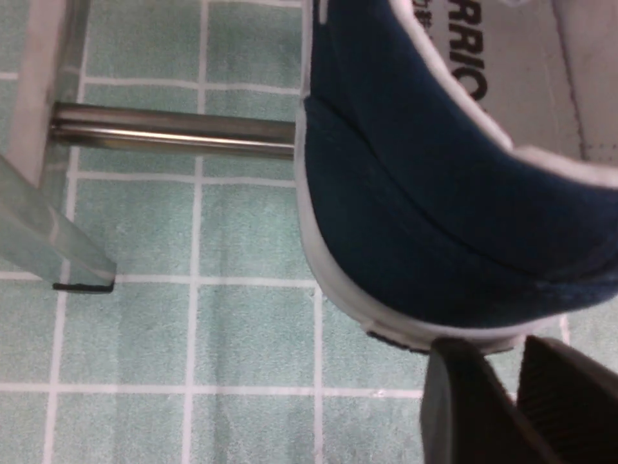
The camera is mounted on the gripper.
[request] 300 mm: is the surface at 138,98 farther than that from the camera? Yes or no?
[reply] No
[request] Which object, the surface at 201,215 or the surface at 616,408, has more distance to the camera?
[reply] The surface at 201,215
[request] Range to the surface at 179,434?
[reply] 202 mm
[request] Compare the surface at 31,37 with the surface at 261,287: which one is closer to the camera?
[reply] The surface at 31,37
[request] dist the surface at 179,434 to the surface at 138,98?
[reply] 129 mm
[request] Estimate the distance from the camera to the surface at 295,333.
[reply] 216 mm
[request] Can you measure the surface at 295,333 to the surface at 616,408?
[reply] 133 mm
